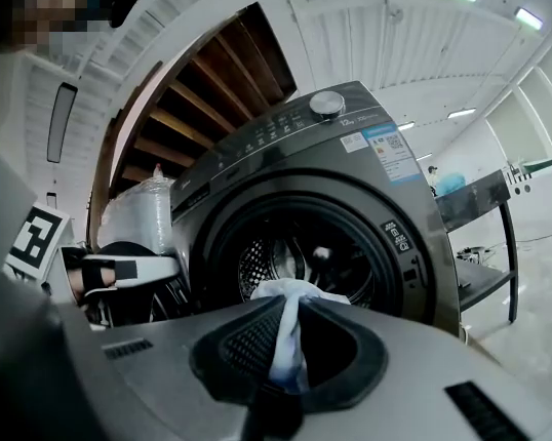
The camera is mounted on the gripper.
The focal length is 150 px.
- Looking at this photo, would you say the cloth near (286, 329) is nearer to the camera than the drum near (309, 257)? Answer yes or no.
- yes
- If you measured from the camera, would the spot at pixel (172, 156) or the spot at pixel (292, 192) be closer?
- Pretty sure it's the spot at pixel (292, 192).
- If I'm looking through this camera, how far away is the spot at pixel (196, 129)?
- 1.393 m or so.
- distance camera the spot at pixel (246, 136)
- I'd say 0.304 m.
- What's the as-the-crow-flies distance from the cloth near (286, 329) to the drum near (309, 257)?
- Around 0.635 m, point to point.
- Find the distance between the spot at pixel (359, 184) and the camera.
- Looks like 0.212 m.
